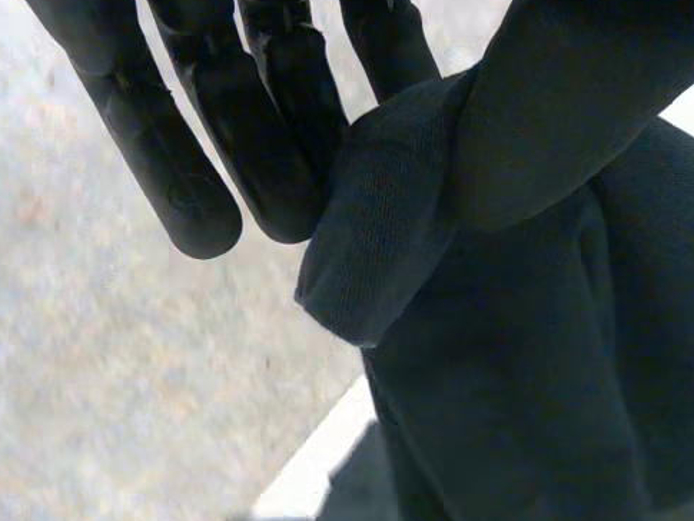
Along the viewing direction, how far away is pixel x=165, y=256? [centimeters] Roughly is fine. Relative to the camera, pixel x=165, y=256 sits at a depth of 63 cm.
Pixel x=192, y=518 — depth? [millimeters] The camera is separated from pixel x=192, y=518 by 641 mm.
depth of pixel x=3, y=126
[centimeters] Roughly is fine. The distance from the camera to pixel x=3, y=126 is 59 cm.
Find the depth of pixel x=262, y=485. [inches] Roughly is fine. Seen from the camera, pixel x=262, y=485 lies at a depth of 26 in.
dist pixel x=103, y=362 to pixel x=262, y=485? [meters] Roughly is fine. The distance separating pixel x=103, y=362 and pixel x=262, y=485 is roughly 0.23 m.
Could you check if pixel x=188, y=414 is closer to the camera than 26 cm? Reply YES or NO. NO
